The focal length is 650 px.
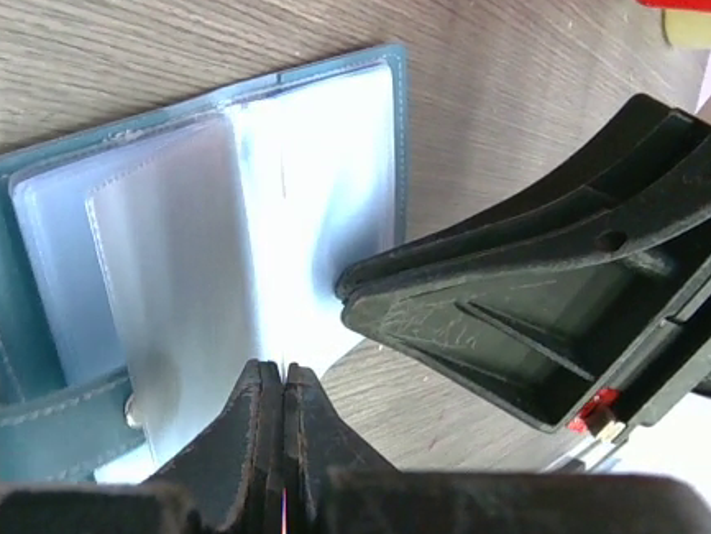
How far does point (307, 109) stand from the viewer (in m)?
0.187

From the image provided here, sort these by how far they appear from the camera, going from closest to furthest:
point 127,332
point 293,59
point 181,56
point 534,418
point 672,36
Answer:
point 127,332 < point 181,56 < point 293,59 < point 534,418 < point 672,36

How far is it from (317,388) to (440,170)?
169 millimetres

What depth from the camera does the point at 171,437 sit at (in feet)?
0.489

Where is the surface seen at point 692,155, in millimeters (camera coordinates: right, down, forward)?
(95, -31, 193)

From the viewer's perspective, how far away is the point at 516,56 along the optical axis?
0.310m

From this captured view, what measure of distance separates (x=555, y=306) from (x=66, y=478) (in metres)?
0.147

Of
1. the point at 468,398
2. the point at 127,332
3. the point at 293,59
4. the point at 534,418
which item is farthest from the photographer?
the point at 468,398

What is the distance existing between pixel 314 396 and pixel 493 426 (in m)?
0.296

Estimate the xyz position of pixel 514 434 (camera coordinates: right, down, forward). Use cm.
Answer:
(10.2, 10.9, 42.2)

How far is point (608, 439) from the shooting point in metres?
0.214

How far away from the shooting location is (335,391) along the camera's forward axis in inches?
9.56

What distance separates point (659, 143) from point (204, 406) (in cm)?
15.9

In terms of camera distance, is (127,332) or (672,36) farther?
(672,36)

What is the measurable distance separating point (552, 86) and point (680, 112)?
0.494 feet

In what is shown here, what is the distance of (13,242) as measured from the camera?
0.122 m

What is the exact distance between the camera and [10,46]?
0.404 ft

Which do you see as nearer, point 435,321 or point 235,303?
point 235,303

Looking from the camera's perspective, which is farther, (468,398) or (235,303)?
(468,398)

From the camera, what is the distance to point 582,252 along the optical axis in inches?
7.42

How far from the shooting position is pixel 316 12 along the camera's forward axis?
0.194 meters

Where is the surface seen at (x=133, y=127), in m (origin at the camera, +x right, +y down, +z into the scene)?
(-0.051, -0.032, 0.146)

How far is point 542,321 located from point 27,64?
0.160m
